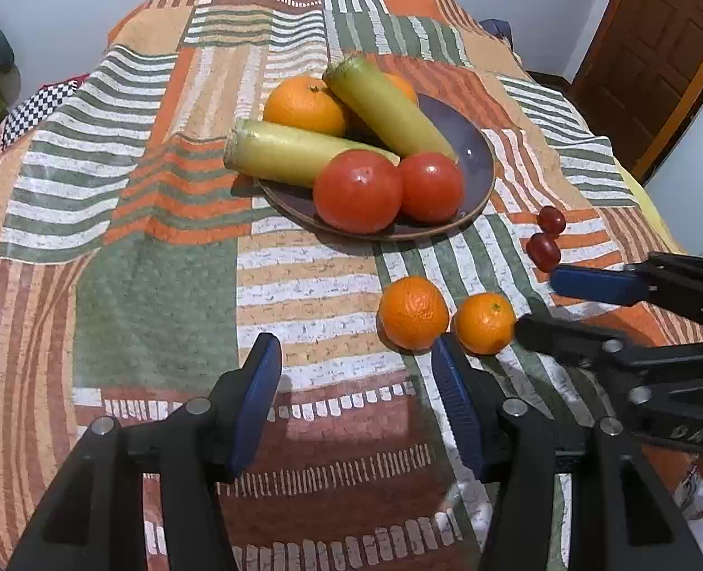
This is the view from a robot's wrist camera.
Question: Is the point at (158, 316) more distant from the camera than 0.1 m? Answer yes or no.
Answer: Yes.

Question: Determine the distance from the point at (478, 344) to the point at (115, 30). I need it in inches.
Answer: Around 27.3 in.

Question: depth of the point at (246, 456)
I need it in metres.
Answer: Depth: 0.078 m.

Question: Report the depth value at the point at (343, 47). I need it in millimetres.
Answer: Estimated at 356 mm.

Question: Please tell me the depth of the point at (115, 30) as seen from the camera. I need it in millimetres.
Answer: It's 358 mm away.

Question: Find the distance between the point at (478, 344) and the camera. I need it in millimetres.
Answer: I'd estimate 168 mm.

